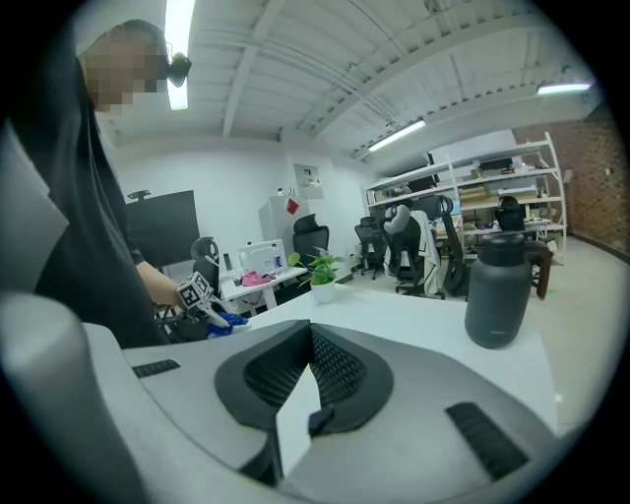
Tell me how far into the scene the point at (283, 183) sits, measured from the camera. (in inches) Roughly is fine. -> 88 in or so.
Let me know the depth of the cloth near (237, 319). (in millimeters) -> 427 mm, roughly.
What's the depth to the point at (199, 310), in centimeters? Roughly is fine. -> Maybe 35 cm.
